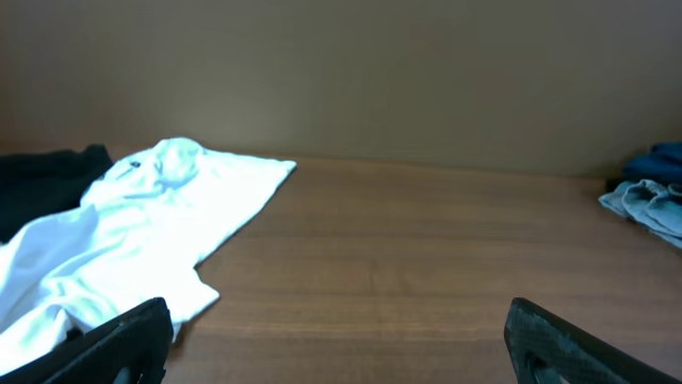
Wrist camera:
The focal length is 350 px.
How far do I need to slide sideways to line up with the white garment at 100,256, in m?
left: 0.24 meters

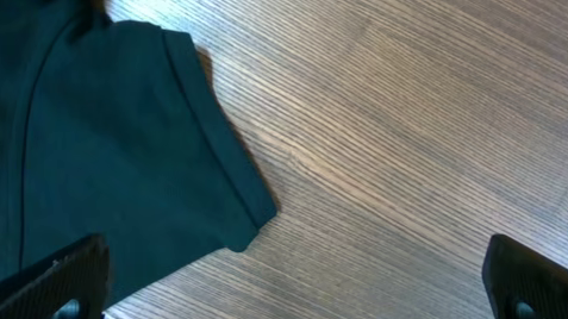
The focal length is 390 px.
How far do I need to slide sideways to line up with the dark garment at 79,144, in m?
left: 0.12 meters

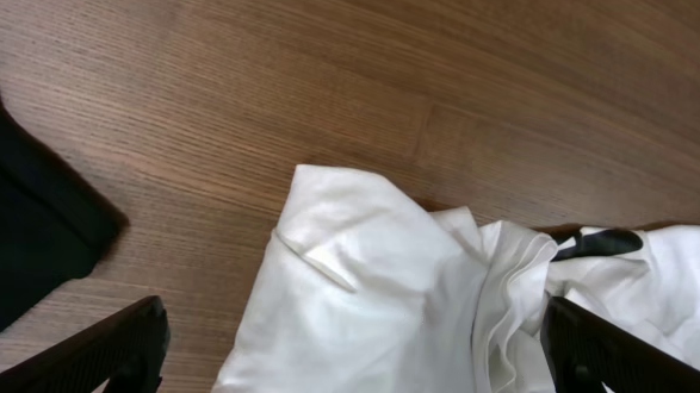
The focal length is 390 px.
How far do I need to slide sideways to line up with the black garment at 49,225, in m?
left: 0.15 meters

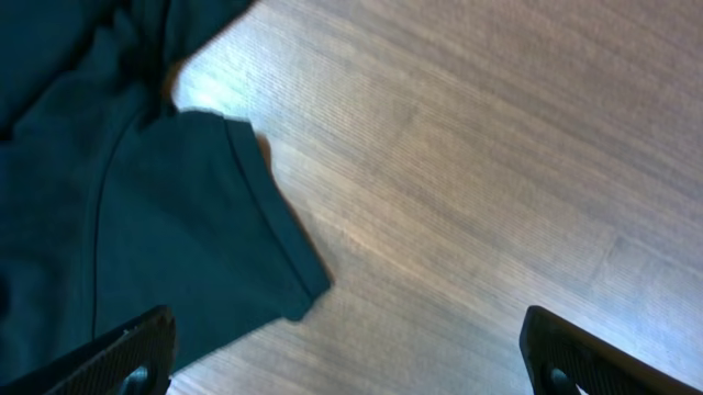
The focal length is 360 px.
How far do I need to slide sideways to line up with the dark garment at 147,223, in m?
left: 0.12 meters

